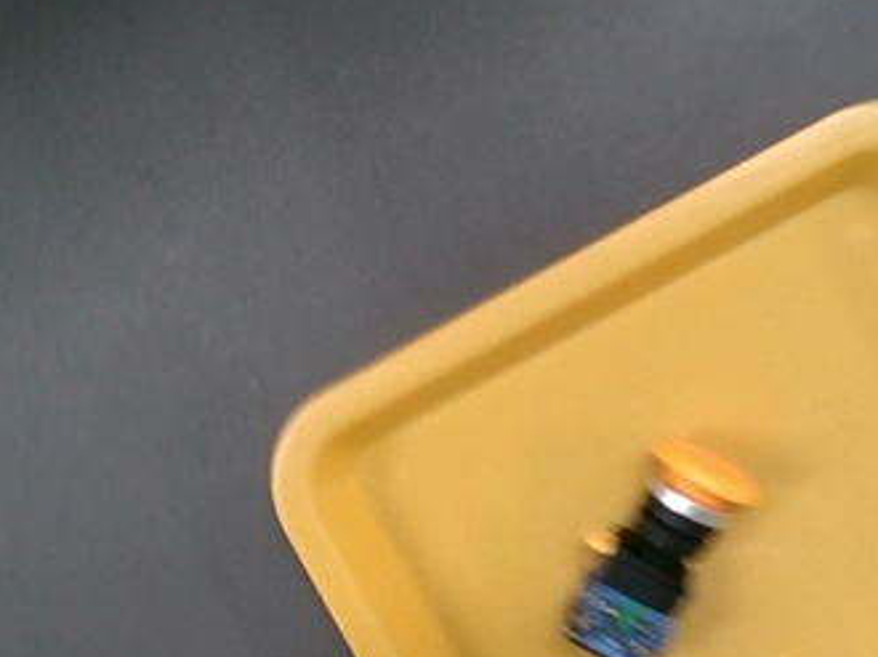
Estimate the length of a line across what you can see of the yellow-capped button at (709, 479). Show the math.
Physical span ≈ 3.9 cm
Endpoints: (651, 450), (754, 502)
Apparent span = √((754 - 651)² + (502 - 450)²) = 115 px
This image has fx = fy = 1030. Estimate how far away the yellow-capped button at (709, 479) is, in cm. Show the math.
Depth = focal length · physical span / apparent span = 1030 · 3.9 / 115 = 34.9 cm
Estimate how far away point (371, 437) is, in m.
0.384
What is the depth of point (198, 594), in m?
0.410
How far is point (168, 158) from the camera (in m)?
0.385
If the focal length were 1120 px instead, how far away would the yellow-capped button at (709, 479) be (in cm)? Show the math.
Depth = focal length · physical span / apparent span = 1120 · 3.9 / 115 = 38.0 cm
